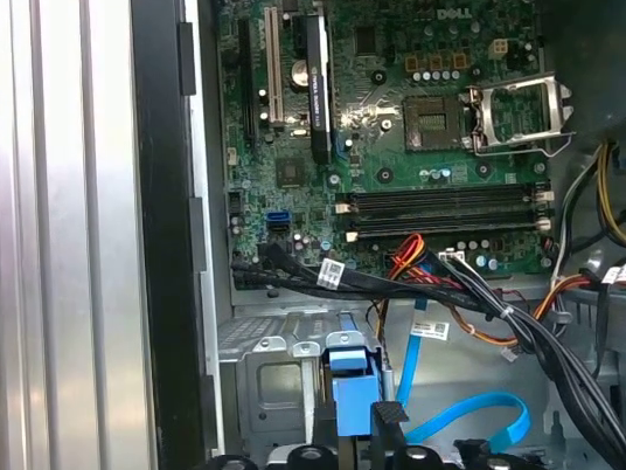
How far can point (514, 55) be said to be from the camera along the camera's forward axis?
35.2 cm

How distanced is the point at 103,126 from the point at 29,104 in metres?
0.063

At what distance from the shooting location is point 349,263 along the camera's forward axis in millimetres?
352

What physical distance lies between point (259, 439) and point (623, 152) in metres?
0.366

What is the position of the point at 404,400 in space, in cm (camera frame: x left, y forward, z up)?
(-6.0, 29.8, -10.8)

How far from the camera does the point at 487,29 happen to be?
356 millimetres

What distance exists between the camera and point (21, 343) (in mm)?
378

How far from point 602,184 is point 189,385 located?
0.310 m

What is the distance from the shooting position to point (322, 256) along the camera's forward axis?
1.159ft

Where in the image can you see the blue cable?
(486,400)

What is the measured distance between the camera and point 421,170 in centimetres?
35.4

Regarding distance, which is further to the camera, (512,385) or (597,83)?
(512,385)

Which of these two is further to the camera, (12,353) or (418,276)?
(12,353)

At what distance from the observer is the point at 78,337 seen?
377mm

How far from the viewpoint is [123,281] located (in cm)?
37.8

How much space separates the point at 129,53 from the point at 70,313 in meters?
0.218

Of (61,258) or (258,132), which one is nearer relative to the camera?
(258,132)

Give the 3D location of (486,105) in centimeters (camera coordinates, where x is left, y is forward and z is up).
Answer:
(-13.2, 34.8, 9.8)
